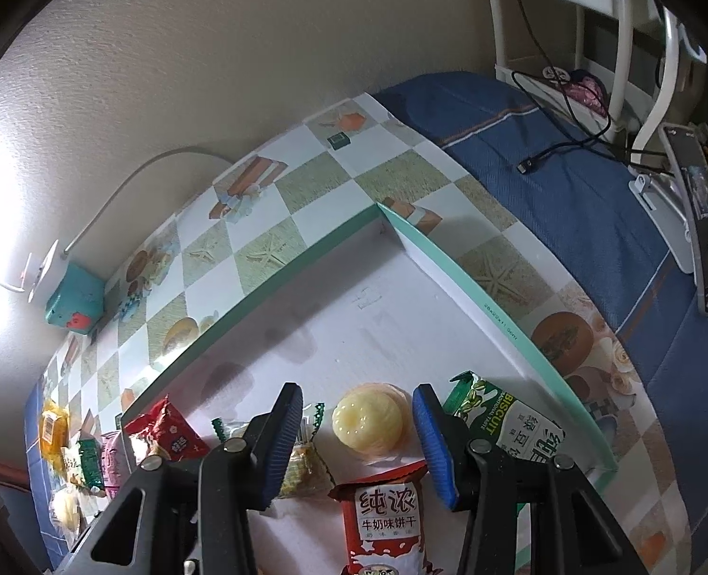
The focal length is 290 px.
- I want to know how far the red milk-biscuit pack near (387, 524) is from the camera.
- 108 mm
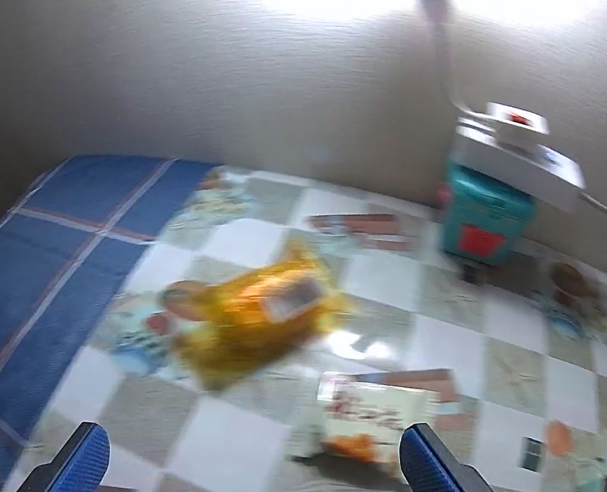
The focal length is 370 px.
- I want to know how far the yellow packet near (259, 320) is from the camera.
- 243 mm
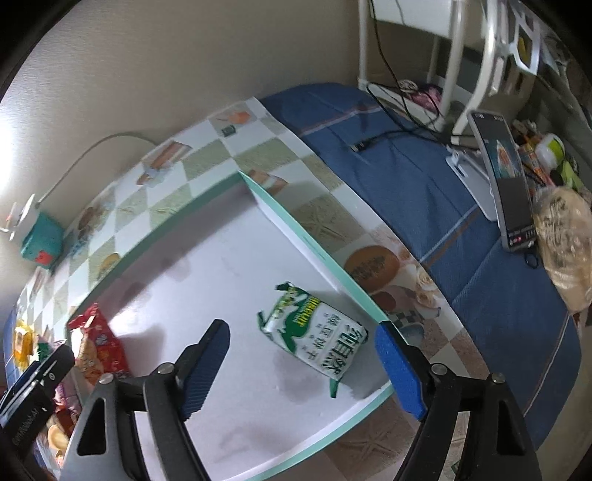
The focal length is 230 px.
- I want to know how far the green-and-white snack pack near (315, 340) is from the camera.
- 141 mm
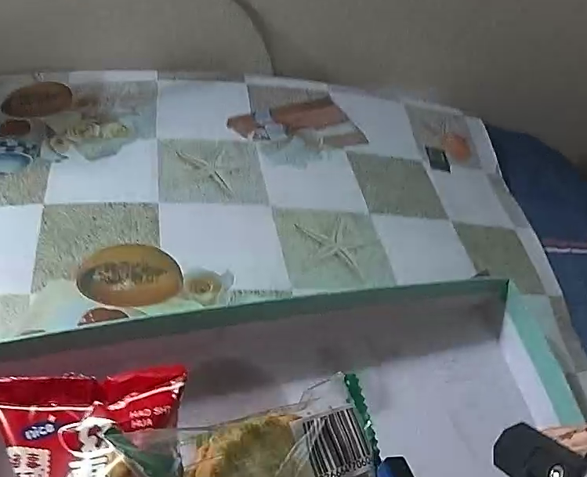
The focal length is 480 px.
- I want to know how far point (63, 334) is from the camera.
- 168 mm
